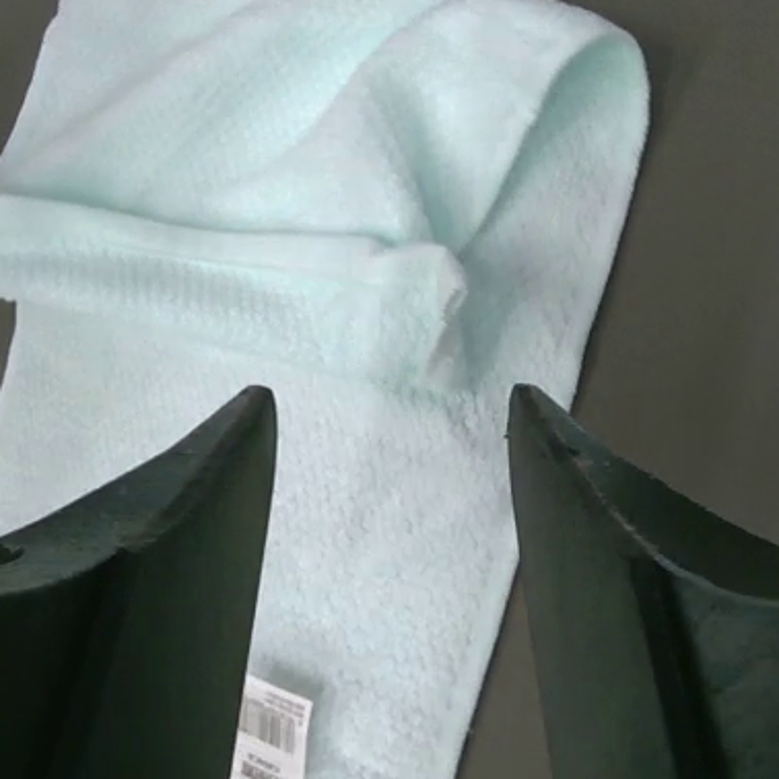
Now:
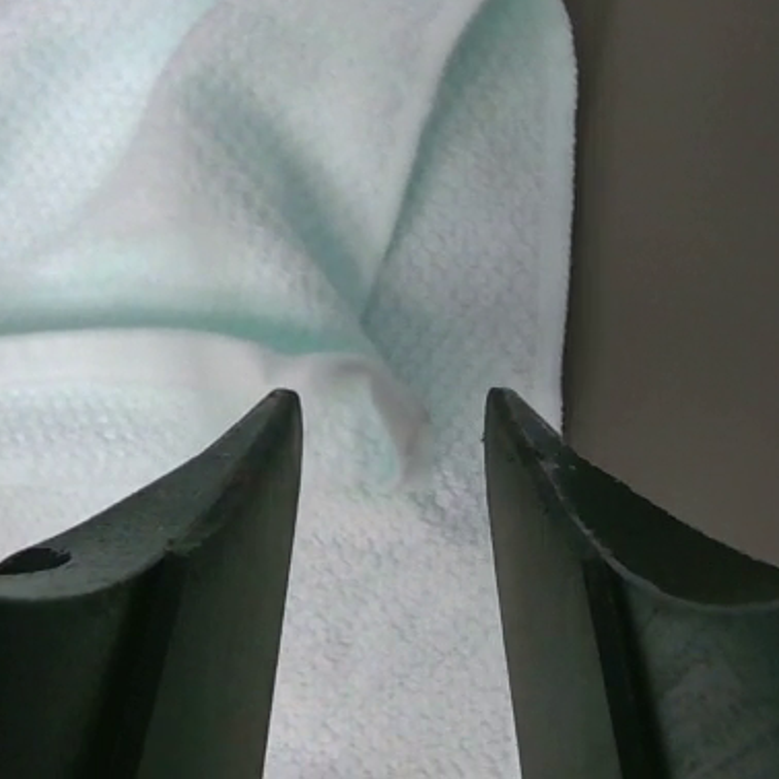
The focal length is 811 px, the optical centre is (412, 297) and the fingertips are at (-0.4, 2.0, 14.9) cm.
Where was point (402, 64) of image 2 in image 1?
[521, 82]
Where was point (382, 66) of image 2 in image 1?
[507, 83]
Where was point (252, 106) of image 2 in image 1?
[415, 97]
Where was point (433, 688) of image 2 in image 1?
[421, 583]
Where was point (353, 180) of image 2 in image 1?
[469, 166]
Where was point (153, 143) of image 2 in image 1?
[341, 106]
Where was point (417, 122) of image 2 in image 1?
[522, 127]
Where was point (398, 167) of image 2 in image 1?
[502, 160]
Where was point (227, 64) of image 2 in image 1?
[407, 64]
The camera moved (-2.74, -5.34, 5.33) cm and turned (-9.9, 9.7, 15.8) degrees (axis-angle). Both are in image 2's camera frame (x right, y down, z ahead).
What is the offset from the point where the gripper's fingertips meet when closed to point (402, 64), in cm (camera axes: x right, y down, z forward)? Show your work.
Match in image 1: (521, 82)
Lens distortion: small
With the camera's turn undone = (521, 82) rotated by (9.9, -9.7, -15.8) degrees = (300, -79)
Parallax in y = -79 - 64 = -143 px
Pixels from centre = -79 - 297 = -376 px
Depth = (focal length · move down - pixels from centre · move ahead) / parallax = (811 · (-5.34) - (-376) · 5.33) / (-143) = (-4330.74 - (-2004.08)) / (-143) = -2326.66 / (-143) = 16.3 cm
Right of the camera = (x - centre x) · depth / focal length = (402 - 412) · 16.3 / 811 = -0.2 cm
Down from the camera = (y - centre y) · depth / focal length = (64 - 297) · 16.3 / 811 = -4.7 cm
Offset = (right, down, depth) - fingertips = (-0.2, -4.7, 16.3) - (-0.4, 2.0, 14.9) = (0.2, -6.7, 1.4) cm
Would closing now pinch that exact spot? no
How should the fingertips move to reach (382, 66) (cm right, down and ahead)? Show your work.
Match in image 1: (507, 83)
Lens distortion: small
With the camera's turn undone = (507, 83) rotated by (9.9, -9.7, -15.8) degrees = (286, -74)
Parallax in y = -74 - 66 = -140 px
Pixels from centre = -74 - 297 = -371 px
Depth = (focal length · move down - pixels from centre · move ahead) / parallax = (811 · (-5.34) - (-371) · 5.33) / (-140) = (-4330.74 - (-1977.43)) / (-140) = -2353.31 / (-140) = 16.8 cm
Right of the camera = (x - centre x) · depth / focal length = (382 - 412) · 16.8 / 811 = -0.6 cm
Down from the camera = (y - centre y) · depth / focal length = (66 - 297) · 16.8 / 811 = -4.8 cm
Offset = (right, down, depth) - fingertips = (-0.6, -4.8, 16.8) - (-0.4, 2.0, 14.9) = (-0.2, -6.8, 1.9) cm
Would closing now pinch that exact spot? no
